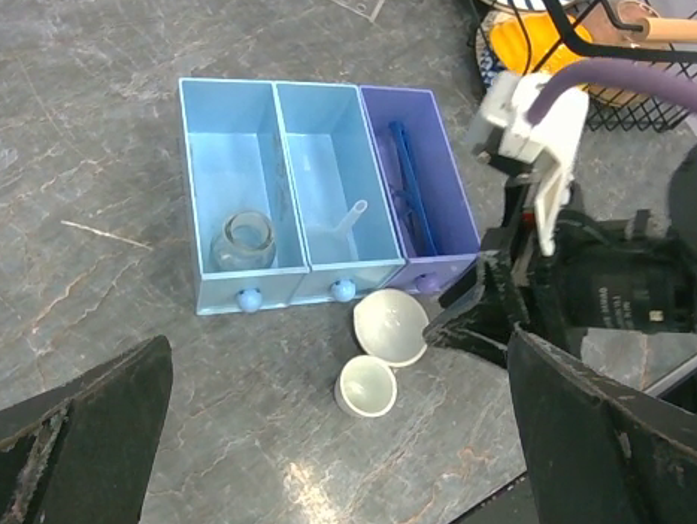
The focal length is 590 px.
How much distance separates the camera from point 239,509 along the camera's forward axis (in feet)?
1.31

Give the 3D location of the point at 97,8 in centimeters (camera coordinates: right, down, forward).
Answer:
(-22.7, -23.0, 52.8)

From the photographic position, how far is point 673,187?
8.27 inches

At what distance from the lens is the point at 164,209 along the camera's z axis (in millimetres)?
471

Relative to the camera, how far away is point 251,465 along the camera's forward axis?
0.42m

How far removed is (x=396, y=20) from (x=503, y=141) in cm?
46.0

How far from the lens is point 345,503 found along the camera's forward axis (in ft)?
1.40

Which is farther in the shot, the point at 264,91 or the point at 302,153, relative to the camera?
the point at 302,153

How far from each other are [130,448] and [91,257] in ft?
1.16

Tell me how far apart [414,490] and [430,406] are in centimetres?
6.8

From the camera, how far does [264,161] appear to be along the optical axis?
501mm

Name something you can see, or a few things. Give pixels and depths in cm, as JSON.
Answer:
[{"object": "tray", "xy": [226, 156], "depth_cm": 50.7}, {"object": "larger dish", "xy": [393, 326], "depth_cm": 48.2}]

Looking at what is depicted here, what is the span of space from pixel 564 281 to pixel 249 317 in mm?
254

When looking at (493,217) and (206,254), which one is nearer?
(206,254)

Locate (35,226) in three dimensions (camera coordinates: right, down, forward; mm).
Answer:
(-234, -27, 431)

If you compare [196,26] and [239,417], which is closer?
[239,417]

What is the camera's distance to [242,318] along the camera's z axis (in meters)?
0.46

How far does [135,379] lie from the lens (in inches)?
4.85
